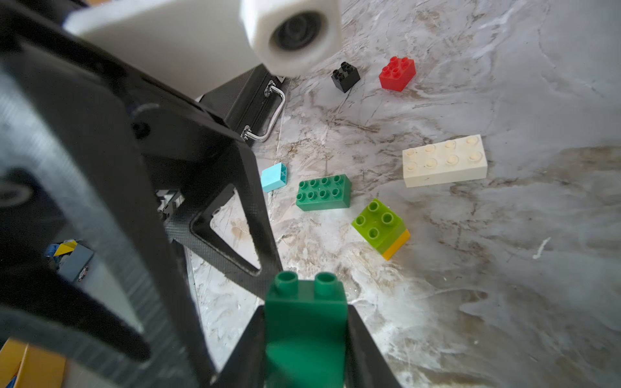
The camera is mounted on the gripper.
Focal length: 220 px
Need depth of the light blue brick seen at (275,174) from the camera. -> The camera is 0.323 meters from the light blue brick seen at (275,174).
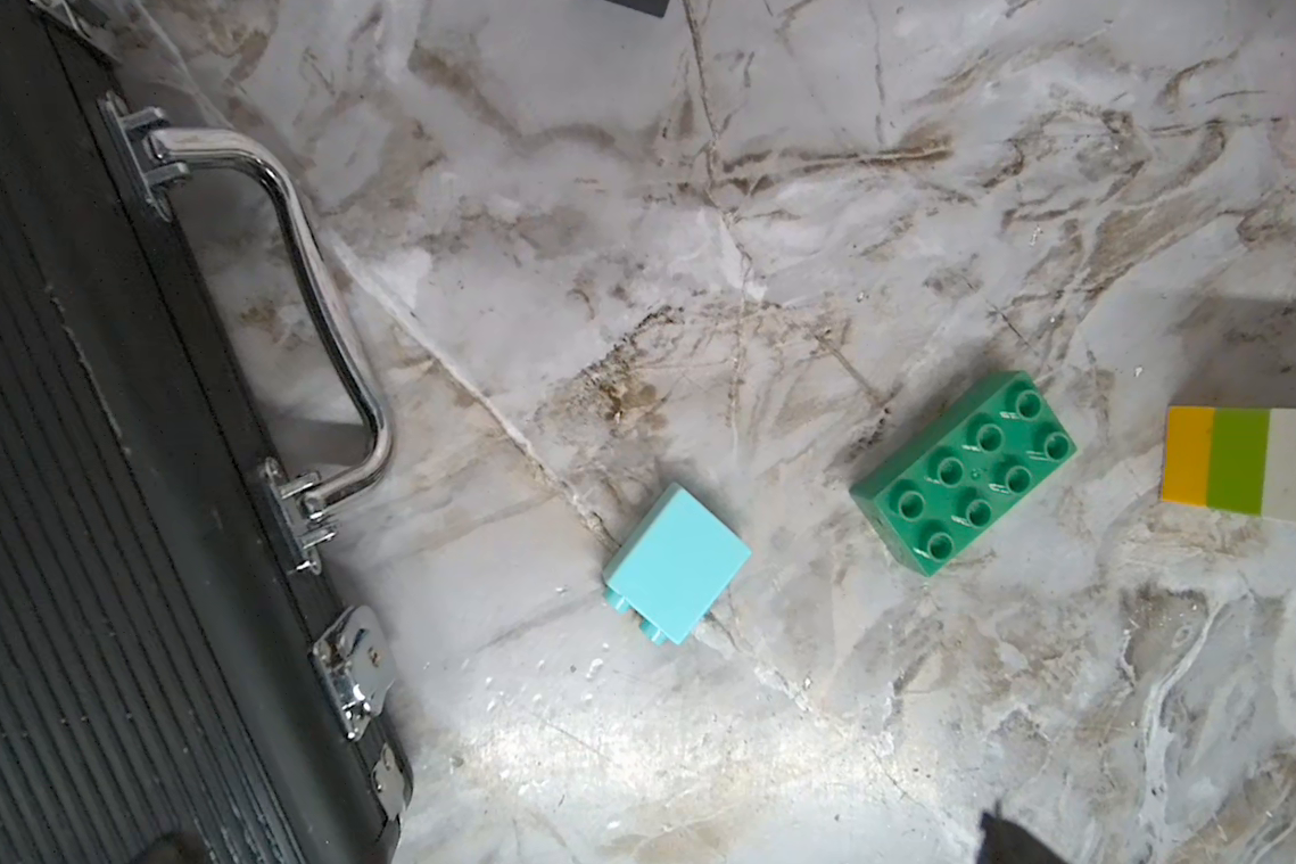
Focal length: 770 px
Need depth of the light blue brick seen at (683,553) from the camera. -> The camera is 0.249 meters from the light blue brick seen at (683,553).
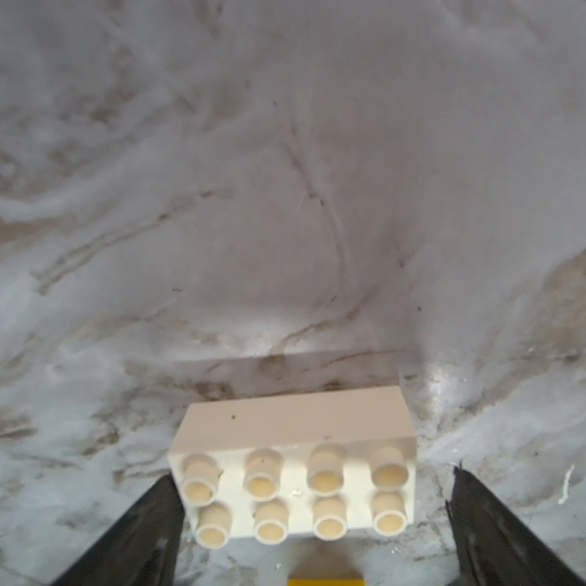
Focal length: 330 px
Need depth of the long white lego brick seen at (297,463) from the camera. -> The camera is 0.085 meters from the long white lego brick seen at (297,463).
